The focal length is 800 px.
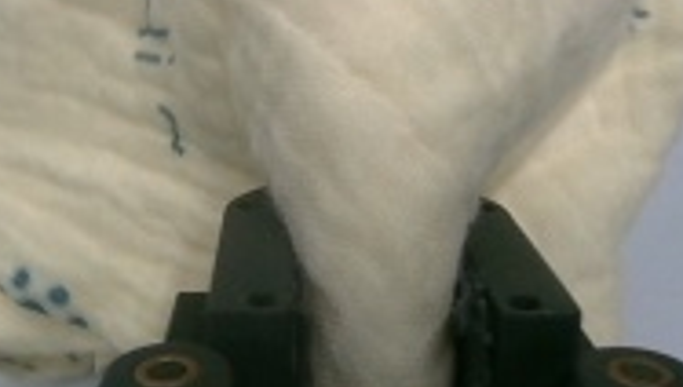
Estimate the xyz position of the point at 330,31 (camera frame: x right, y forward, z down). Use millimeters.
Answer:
(-1, 96, -19)

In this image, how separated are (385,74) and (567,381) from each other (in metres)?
0.040

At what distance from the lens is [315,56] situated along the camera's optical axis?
0.314 feet

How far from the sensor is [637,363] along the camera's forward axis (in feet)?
0.264

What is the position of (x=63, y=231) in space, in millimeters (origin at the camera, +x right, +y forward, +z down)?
(-50, 141, 7)

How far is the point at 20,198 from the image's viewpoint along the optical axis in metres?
0.146

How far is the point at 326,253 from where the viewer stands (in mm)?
93

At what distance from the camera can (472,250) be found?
0.097m

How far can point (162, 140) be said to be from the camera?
0.132 meters

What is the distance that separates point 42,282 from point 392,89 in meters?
0.082

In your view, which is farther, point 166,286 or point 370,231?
point 166,286

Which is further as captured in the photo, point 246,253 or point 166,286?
point 166,286

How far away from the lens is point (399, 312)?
0.091m

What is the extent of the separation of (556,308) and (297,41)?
0.141 feet

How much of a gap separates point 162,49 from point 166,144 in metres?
0.016

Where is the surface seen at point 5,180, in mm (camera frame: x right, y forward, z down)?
(-64, 148, -2)

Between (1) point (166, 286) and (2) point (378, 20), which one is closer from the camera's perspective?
(2) point (378, 20)

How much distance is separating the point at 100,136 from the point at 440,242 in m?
0.072

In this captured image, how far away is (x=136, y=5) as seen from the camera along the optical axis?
0.410 ft

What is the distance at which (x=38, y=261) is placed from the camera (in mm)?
142

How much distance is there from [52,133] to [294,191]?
67 millimetres
